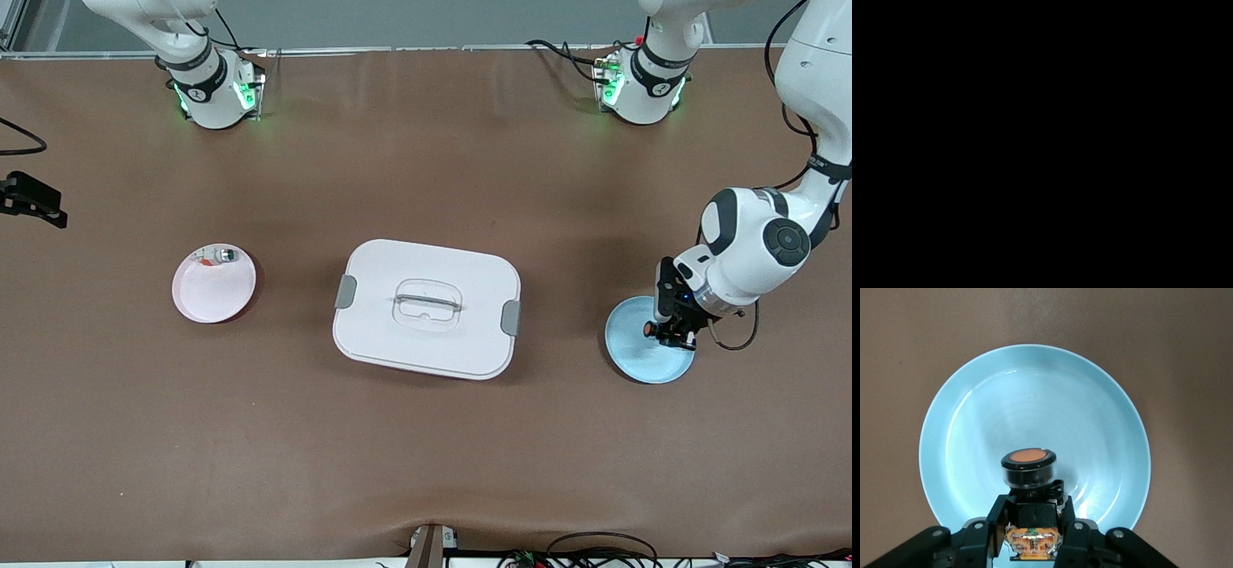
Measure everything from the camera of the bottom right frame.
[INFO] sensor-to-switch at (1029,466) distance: 131 millimetres.
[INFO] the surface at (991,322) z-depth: 193 millimetres.
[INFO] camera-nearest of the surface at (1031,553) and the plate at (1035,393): The surface at (1031,553).
